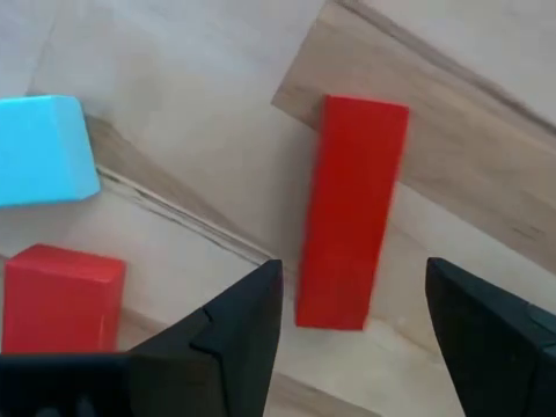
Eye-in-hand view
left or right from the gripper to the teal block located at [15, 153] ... Left.
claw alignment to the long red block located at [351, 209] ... Left by 0.002 m, then up by 0.014 m.
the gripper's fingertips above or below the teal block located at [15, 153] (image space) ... Below.
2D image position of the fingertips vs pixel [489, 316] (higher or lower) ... Higher.
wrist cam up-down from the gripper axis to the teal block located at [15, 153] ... Up by 0.034 m.
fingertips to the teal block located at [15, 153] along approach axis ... 0.005 m.
